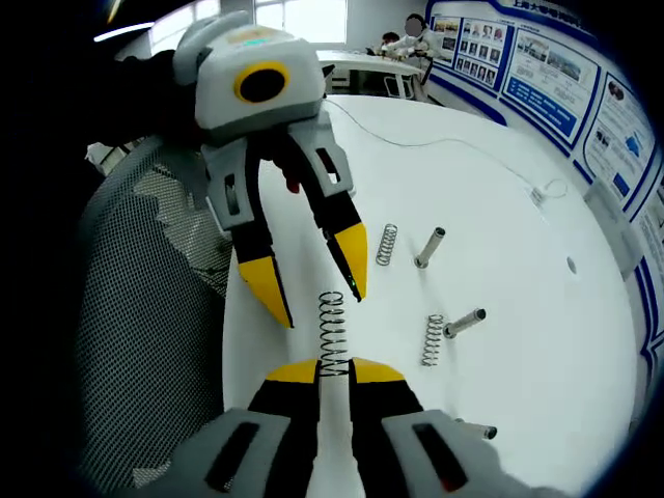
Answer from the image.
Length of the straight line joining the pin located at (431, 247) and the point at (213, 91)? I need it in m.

0.216 m

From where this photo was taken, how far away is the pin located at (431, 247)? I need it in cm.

20.6 cm

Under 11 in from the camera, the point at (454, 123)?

nope

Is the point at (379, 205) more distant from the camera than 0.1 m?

yep

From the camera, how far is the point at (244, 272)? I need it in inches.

4.7 in

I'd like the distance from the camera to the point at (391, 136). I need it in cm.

40.6 cm

